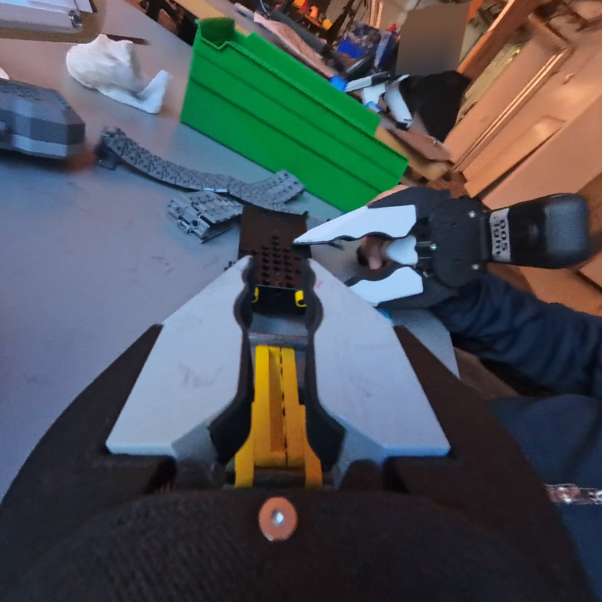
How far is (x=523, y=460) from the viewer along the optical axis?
2.57 inches

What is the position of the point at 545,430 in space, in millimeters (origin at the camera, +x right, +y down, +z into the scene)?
(210, 112, 302)

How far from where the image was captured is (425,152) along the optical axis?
0.679m

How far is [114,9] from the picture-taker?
0.549 metres

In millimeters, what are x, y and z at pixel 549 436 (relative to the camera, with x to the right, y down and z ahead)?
(208, 114, 295)

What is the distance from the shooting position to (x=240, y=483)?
0.467ft

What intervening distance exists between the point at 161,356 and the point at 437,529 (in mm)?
67

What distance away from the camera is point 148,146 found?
1.018ft

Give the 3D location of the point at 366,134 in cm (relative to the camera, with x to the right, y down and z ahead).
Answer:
(7.4, -19.8, 38.6)

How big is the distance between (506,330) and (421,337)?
0.363ft

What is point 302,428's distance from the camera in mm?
166

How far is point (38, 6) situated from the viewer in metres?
0.204

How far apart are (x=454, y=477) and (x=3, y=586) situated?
72mm

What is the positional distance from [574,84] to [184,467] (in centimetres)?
675.5

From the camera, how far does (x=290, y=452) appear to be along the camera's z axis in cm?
15.7

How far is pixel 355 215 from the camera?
0.256m

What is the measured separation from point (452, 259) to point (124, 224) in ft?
0.841
